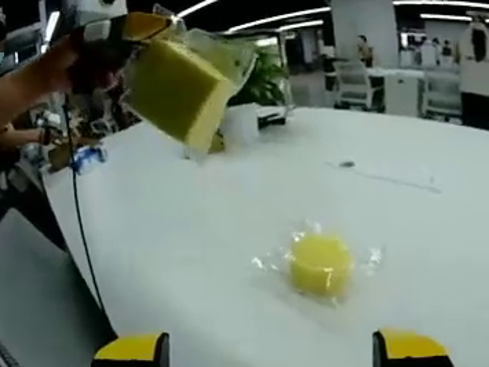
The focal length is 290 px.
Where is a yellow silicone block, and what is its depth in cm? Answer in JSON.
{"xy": [320, 266], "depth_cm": 33.9}
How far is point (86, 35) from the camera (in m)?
0.22
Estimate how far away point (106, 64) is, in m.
0.27
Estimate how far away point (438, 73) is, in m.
2.51
